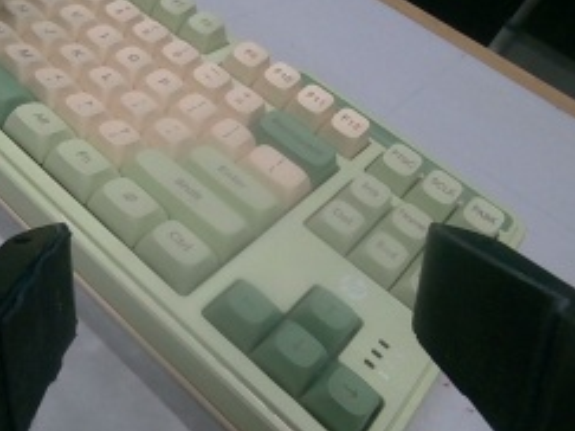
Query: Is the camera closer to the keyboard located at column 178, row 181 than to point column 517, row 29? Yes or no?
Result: Yes.
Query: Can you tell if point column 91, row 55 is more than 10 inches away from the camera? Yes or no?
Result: No.
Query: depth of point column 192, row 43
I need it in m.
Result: 0.244
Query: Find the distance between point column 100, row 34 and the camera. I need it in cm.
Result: 22.0
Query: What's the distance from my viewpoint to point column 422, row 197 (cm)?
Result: 21.7
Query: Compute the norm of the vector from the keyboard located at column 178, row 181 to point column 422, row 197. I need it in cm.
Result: 9.9
